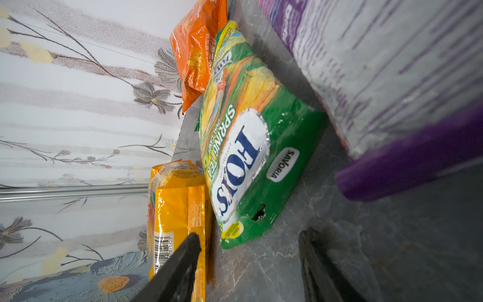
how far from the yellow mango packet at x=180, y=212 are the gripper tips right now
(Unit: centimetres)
The straight-line distance between the gripper tips and the yellow mango packet at x=180, y=212 is 12 cm.
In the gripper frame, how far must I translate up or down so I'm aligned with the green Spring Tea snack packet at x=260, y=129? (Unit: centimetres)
For the arm to point straight at the green Spring Tea snack packet at x=260, y=129, its up/down shift in the tool frame is 5 cm up.
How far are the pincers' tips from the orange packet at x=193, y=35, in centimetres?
Measured from the fingertips, the orange packet at x=193, y=35 is 23 cm away.
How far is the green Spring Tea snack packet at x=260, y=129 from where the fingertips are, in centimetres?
The Euclidean distance from the gripper fingertips to the green Spring Tea snack packet at x=260, y=129 is 6 cm.
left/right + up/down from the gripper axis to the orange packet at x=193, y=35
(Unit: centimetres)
The sideways and vertical offset from the gripper's axis to the orange packet at x=193, y=35 is 7 cm left and 11 cm up.
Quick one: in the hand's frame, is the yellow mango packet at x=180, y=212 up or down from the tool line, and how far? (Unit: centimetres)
The up/down offset of the yellow mango packet at x=180, y=212 from the tool axis, in the tool frame, is 6 cm down.
